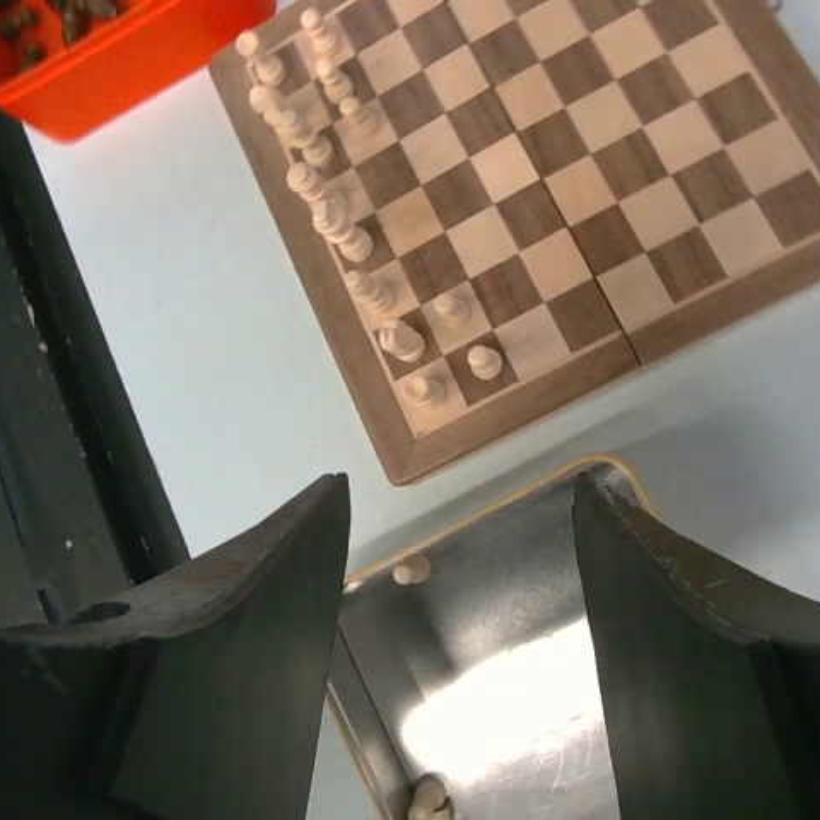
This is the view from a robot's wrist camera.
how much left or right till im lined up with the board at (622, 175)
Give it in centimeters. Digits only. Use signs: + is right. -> +8.3
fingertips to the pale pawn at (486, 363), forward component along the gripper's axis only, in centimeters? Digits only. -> 15.2
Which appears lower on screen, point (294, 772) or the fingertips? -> point (294, 772)
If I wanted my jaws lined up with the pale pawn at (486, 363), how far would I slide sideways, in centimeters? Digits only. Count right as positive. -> +1.2
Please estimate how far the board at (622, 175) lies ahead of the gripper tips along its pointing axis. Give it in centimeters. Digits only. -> 23.4
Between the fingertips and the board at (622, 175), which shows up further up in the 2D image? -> the board at (622, 175)
